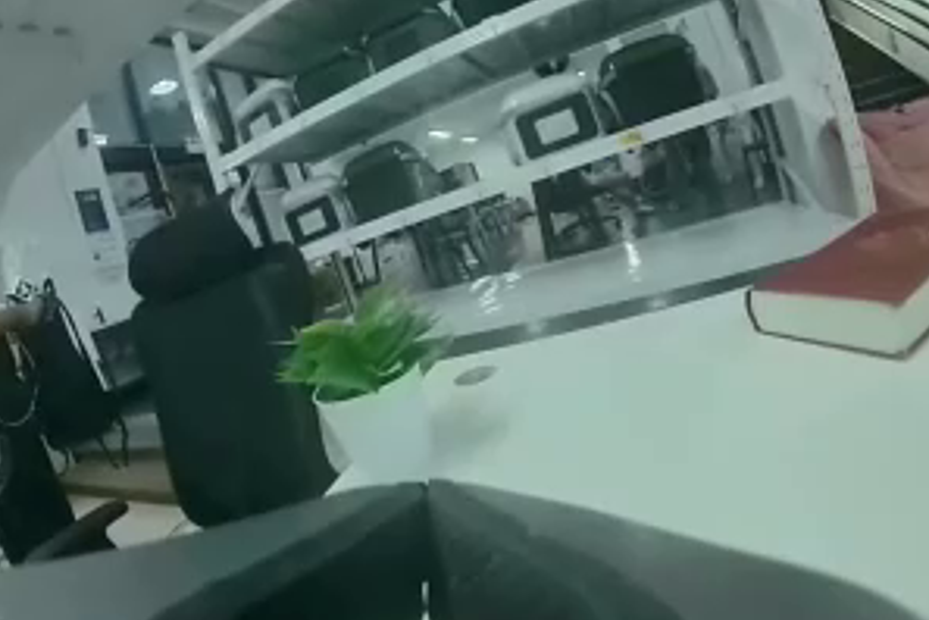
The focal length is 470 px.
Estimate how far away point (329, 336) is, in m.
0.40
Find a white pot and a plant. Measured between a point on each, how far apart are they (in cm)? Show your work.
White pot: pixel (383, 433), depth ≈ 40.7 cm
Plant: pixel (355, 355), depth ≈ 39.8 cm
Gap in the image plane ≈ 7.7 cm
Depth gap = 40.7 - 39.8 = 0.9 cm
Total distance = √(gap in the image plane² + depth gap²) = √(7.7² + 0.9²) = 7.8 cm
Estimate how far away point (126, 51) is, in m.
2.75
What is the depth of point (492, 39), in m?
1.24
